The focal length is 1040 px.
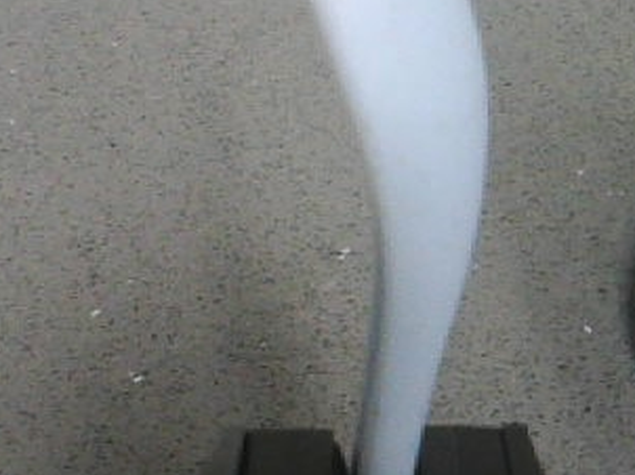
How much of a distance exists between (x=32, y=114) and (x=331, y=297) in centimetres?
18.1

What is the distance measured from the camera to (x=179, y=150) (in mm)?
493

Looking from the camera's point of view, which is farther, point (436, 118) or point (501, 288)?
point (501, 288)

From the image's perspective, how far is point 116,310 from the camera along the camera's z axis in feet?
1.432

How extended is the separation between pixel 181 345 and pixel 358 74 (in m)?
0.351

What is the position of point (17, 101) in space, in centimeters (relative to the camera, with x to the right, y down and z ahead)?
(-14.5, -6.6, 51.6)

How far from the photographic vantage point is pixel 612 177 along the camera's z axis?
477mm

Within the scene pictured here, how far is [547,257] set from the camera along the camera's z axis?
1.466 feet

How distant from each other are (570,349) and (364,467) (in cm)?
33.3

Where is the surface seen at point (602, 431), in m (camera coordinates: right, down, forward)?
(0.108, 0.074, 0.392)

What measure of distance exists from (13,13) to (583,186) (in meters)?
0.308

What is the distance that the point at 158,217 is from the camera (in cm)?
46.7

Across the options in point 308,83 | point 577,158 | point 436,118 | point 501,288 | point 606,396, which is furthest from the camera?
point 308,83

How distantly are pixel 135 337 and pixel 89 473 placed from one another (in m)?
0.061

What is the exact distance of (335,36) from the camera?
84mm

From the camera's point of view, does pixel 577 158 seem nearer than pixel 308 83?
Yes

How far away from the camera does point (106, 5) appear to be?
1.846 ft

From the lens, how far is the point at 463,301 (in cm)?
43.2

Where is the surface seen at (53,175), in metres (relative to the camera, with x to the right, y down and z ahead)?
(-0.120, -0.028, 0.484)

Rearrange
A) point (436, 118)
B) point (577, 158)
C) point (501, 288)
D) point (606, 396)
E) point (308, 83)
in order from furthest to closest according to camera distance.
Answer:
1. point (308, 83)
2. point (577, 158)
3. point (501, 288)
4. point (606, 396)
5. point (436, 118)

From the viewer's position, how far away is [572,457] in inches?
15.17

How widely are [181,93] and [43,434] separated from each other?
7.49 inches

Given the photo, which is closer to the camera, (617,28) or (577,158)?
(577,158)
